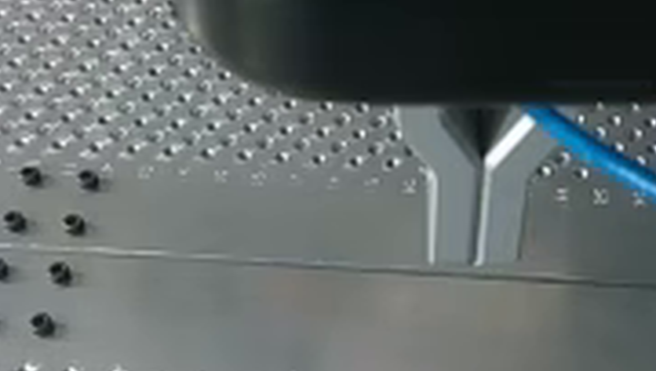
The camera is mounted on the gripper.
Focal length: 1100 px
Work out how far the point at (198, 183) is from the camera's viewpoint. Answer in centimetres. Format: JSON
Answer:
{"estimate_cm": 58.2}
What depth does the camera see the point at (187, 205) at? Answer in centimetres. Format: JSON
Answer:
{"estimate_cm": 57.2}
please estimate depth for the point at (625, 140)
Answer in centimetres. Format: JSON
Answer:
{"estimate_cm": 59.4}
distance camera the point at (158, 365)
Answer in centimetres. Format: JSON
Answer:
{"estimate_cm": 51.1}
What is the distance between the camera and the point at (584, 285)? Answer in centimetres. Format: JSON
Answer:
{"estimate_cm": 53.2}
